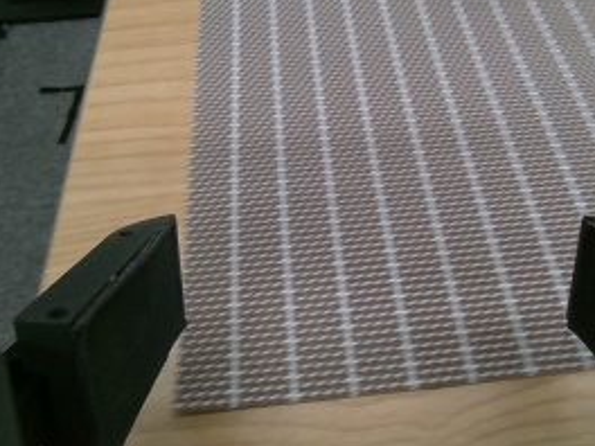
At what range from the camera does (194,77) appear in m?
0.16

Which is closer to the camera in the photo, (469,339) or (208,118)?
(469,339)

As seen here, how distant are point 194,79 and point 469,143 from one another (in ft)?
0.28

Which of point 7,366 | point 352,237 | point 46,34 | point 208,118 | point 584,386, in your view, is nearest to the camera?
point 7,366

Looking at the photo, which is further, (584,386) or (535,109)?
(535,109)

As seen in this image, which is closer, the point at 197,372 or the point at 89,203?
the point at 197,372

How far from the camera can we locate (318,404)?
0.10 meters

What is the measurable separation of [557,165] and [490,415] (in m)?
0.07

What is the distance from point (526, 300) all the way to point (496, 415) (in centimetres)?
2.7

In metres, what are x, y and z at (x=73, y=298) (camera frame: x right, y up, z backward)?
(-0.031, -0.010, -0.070)

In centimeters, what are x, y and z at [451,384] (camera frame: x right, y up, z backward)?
(3.3, -3.5, -10.3)

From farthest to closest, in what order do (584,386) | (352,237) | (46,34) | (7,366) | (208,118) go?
1. (46,34)
2. (208,118)
3. (352,237)
4. (584,386)
5. (7,366)

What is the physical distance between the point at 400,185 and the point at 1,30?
1409 mm

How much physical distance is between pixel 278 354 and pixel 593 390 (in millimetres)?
68

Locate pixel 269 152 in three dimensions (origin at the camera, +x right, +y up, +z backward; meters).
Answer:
(-0.008, 0.020, -0.139)

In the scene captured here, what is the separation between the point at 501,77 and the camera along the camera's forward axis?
0.14 m

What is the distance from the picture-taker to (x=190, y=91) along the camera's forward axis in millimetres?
154

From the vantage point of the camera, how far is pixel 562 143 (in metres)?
0.13

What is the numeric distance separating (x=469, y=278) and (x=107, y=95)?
0.397 feet

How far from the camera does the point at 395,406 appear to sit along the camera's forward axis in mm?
102

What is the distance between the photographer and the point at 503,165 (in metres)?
0.13

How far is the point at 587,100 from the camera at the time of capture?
5.43 inches

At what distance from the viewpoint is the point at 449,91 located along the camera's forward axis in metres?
0.14
